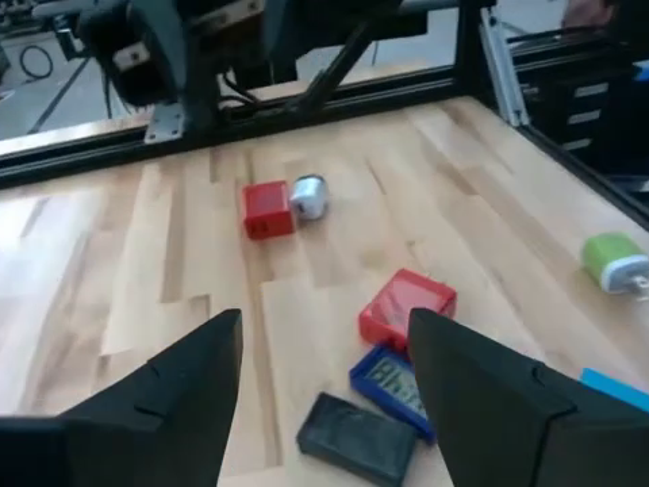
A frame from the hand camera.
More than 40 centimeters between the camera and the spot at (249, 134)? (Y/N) Y
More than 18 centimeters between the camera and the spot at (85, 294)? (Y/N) Y
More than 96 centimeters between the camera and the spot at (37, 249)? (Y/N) N
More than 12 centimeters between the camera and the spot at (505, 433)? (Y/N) N
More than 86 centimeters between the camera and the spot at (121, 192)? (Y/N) N
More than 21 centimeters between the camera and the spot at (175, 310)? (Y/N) Y
